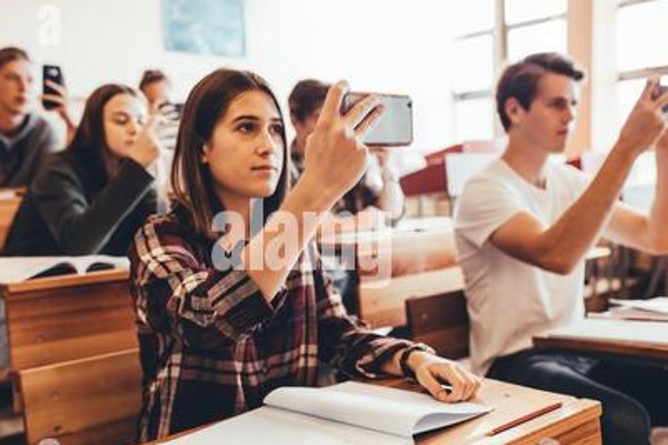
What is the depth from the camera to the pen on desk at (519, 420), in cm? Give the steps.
Edges: (486, 434), (561, 403)
Physical size across the view: about 8.0 cm
Apparent size = sqrt((561 - 486)^2 + (434 - 403)^2) = 81 px
Focal length: about 750 px
Depth = focal length * physical size / apparent size = 750 * 8.0 / 81 = 74.1 cm
